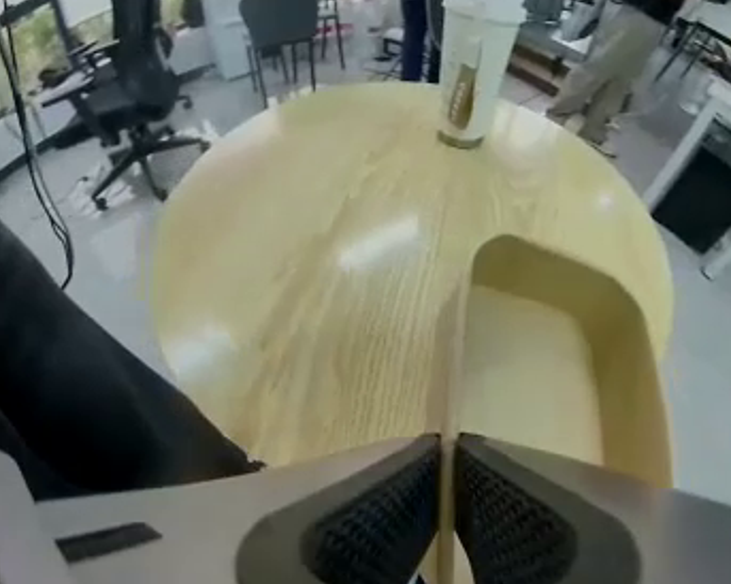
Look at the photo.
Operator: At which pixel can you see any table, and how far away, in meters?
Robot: 314,265, 0.292 metres
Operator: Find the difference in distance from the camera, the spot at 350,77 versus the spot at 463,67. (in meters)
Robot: 1.835 metres.
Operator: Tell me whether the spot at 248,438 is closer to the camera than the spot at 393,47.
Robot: Yes.
